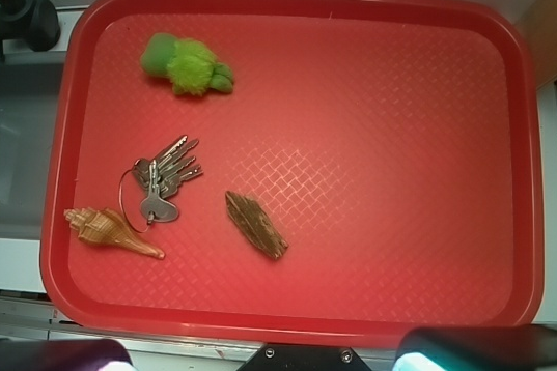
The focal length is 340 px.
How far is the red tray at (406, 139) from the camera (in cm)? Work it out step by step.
Real size: about 42.0 cm
Opposite edges: (53, 154), (540, 177)
Size in pixels = sqrt((540 - 53)^2 + (177 - 154)^2) = 488 px
Distance from the camera = focal length * real size / size in pixels = 340 * 42.0 / 488 = 29.3 cm
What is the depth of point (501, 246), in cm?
28.1
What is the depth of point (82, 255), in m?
0.296
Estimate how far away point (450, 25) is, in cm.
29.9
